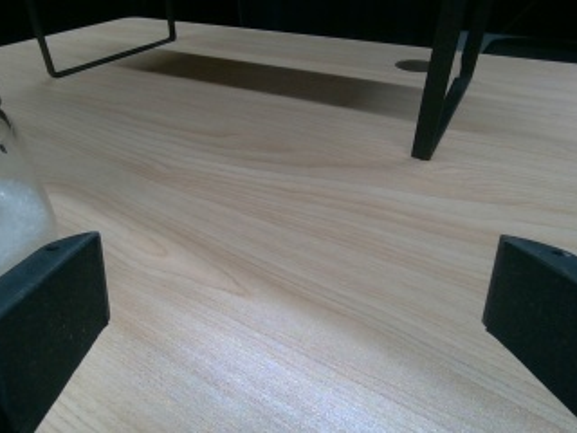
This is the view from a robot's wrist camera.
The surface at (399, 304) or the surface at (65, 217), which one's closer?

The surface at (399, 304).

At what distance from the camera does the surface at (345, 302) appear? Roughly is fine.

Roughly 211 mm.

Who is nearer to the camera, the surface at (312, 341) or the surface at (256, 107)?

The surface at (312, 341).

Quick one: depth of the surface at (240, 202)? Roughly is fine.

Roughly 285 mm.

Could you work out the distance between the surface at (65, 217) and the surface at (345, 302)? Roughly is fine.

Roughly 202 mm.

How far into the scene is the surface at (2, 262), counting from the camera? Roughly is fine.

Roughly 134 mm.

